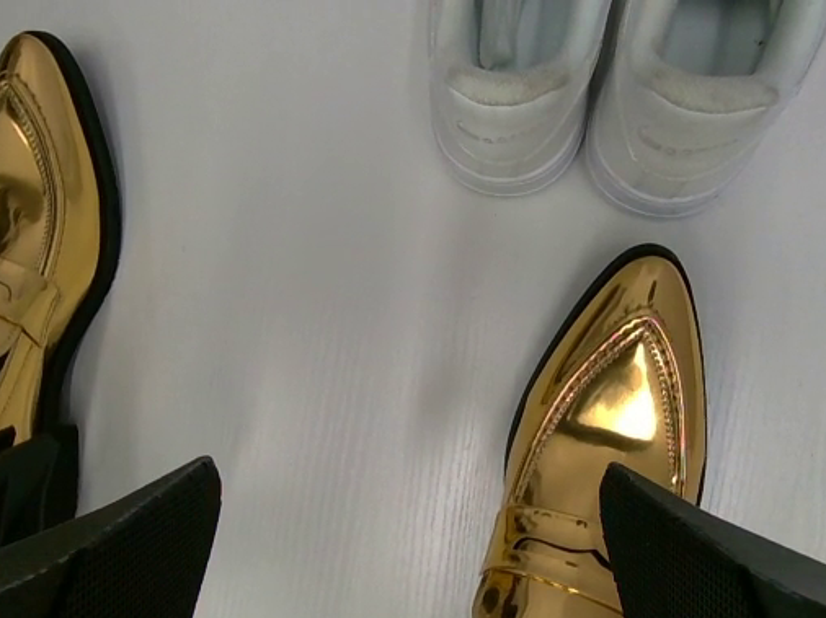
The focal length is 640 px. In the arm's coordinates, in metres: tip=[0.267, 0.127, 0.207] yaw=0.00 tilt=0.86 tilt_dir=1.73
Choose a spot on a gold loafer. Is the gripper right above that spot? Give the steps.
Gold loafer: at (8, 294)
Where the gripper would land: (480, 415)
Error right in the picture ≈ -0.237 m
Error up in the picture ≈ 0.060 m
Picture right, in the arm's axes = (cos(yaw), sin(yaw)) = (cos(0.00), sin(0.00)) = (1.000, 0.000)
Picture up, in the arm's axes = (-sin(yaw), cos(yaw)) = (0.000, 1.000)
Move = error right × picture right + error up × picture up = -0.237 × (1.000, 0.000) + 0.060 × (0.000, 1.000) = (-0.237, 0.060) m
Goal = tip + move = (0.267, 0.127) + (-0.237, 0.060) = (0.030, 0.187) m
Distance to move = √((-0.237)² + 0.060²) = 0.244 m
Lined up (within 0.02 m)? 0.244 ≥ 0.02, so no
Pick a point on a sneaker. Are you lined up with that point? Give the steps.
Sneaker: at (686, 150)
Where the gripper would land: (480, 415)
Error right in the picture ≈ 0.082 m
Error up in the picture ≈ 0.103 m
Picture right, in the arm's axes = (cos(yaw), sin(yaw)) = (cos(0.00), sin(0.00)) = (1.000, 0.000)
Picture up, in the arm's axes = (-sin(yaw), cos(yaw)) = (0.000, 1.000)
Move = error right × picture right + error up × picture up = 0.082 × (1.000, 0.000) + 0.103 × (0.000, 1.000) = (0.082, 0.103) m
Goal = tip + move = (0.267, 0.127) + (0.082, 0.103) = (0.349, 0.230) m
Distance to move = √(0.082² + 0.103²) = 0.132 m
Lined up (within 0.02 m)? 0.132 ≥ 0.02, so no
